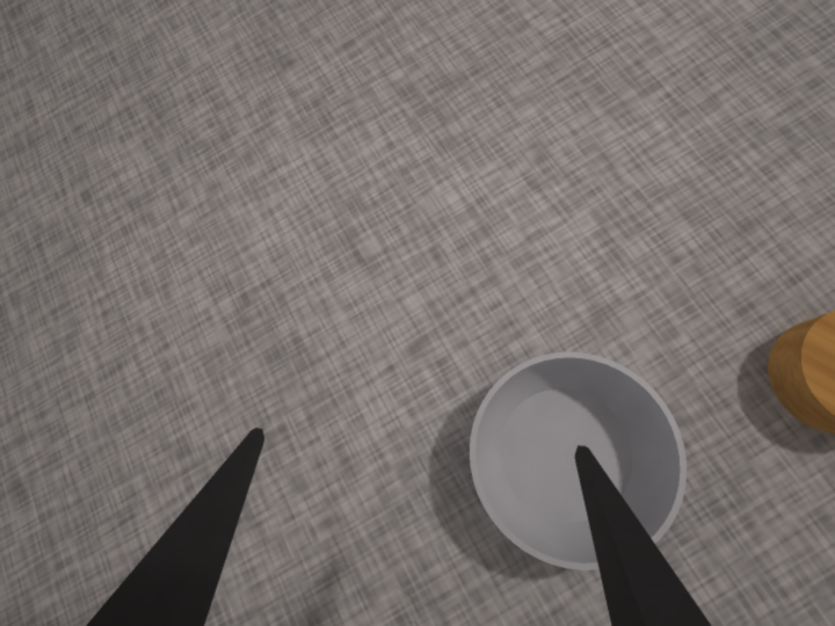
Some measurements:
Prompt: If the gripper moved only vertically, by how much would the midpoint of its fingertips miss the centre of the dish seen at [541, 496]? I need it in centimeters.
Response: 5.3 centimeters

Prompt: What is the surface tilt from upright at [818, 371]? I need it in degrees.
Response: 90°

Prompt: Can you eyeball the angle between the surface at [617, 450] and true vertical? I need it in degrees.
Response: 90°

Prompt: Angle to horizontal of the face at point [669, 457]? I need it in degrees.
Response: 80°

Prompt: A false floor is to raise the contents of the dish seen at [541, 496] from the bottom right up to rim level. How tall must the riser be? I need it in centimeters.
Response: 2.8 centimeters

